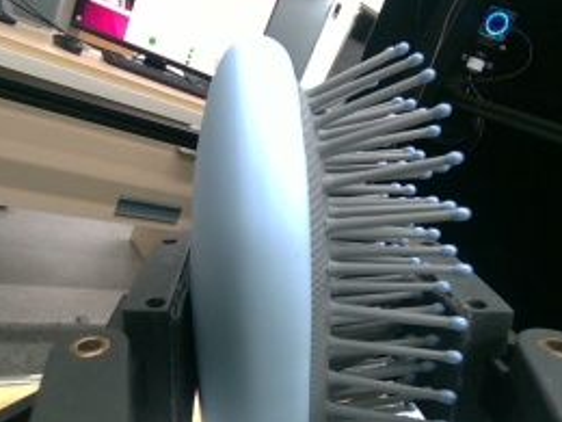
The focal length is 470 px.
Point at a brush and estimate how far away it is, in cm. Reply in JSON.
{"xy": [292, 182], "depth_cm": 7.4}
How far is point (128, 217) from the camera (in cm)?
143.1
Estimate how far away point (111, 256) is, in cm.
189.0
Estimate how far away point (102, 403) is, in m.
0.062
